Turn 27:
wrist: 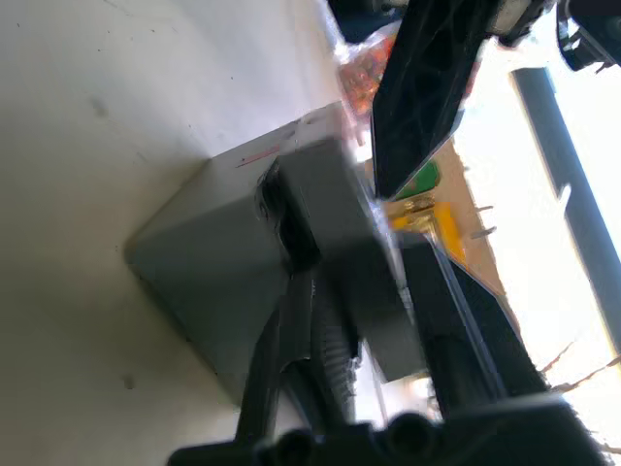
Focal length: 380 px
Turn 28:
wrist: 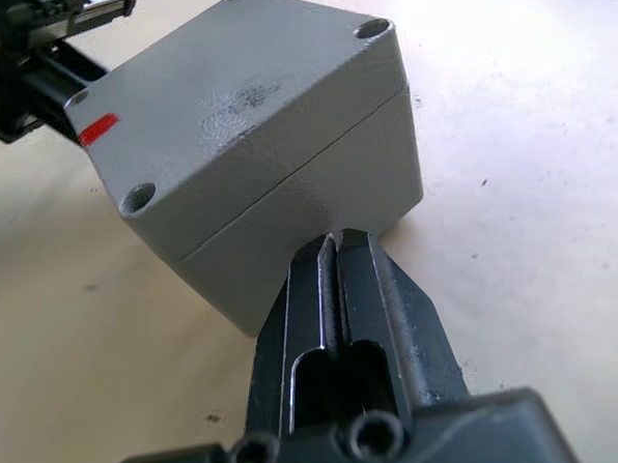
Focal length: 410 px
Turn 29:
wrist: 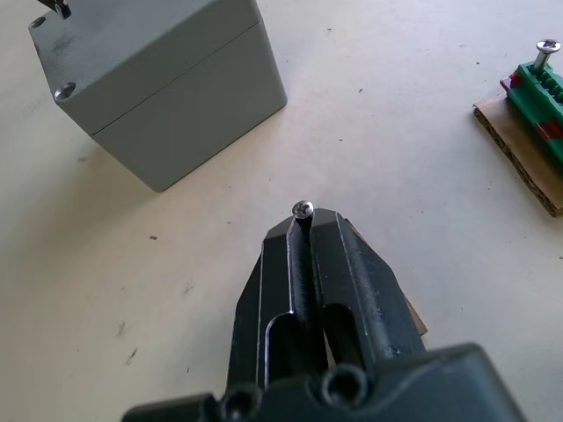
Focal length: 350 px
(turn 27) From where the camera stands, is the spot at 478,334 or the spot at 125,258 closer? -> spot at 478,334
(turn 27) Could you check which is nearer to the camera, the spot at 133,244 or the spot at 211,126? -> spot at 133,244
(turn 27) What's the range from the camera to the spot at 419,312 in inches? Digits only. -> 2.6
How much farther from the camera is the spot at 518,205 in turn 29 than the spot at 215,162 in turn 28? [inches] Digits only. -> 1.2
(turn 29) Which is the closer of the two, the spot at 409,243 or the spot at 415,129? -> spot at 409,243
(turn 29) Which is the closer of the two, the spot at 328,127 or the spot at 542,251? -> spot at 542,251
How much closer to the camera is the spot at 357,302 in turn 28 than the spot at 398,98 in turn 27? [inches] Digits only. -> 1.8
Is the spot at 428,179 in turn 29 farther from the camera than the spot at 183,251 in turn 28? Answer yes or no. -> Yes
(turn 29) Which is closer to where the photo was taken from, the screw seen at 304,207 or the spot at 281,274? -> spot at 281,274
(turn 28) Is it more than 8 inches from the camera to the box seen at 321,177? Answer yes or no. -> No
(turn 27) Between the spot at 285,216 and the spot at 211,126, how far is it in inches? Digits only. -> 3.6
